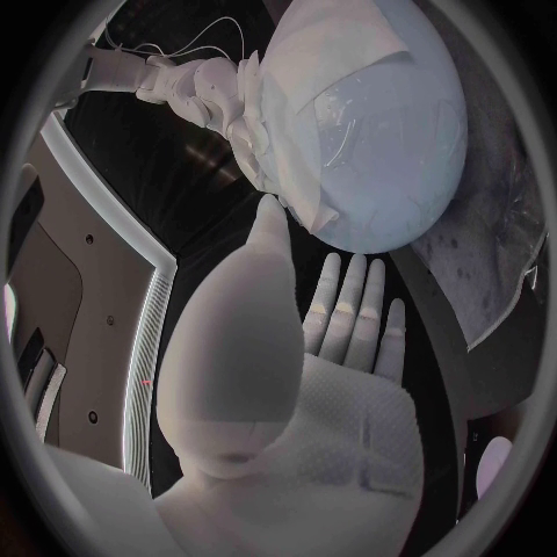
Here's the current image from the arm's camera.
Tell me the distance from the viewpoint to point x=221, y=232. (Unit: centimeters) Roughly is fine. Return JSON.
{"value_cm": 123}

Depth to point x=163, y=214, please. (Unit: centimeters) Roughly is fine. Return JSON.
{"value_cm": 115}

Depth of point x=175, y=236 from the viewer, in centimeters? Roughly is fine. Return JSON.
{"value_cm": 133}

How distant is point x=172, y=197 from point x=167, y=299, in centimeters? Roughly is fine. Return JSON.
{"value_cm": 77}

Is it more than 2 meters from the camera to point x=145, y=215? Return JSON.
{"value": false}

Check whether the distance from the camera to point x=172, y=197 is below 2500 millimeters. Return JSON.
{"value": true}

